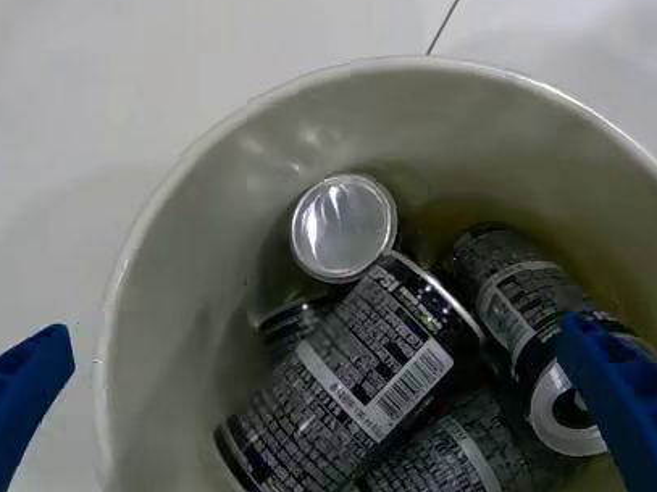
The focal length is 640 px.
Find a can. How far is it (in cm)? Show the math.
Pixel: (372, 366)
Opposite edges: (295, 346), (392, 439)
Apparent size = sqrt((392 - 295)**2 + (439 - 346)**2) = 134 px
Physical size ~ 5.0 cm
Depth = focal length * physical size / apparent size = 640 * 5.0 / 134 = 23.9 cm
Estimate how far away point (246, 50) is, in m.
0.52
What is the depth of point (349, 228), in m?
0.28
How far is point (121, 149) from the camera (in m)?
0.51
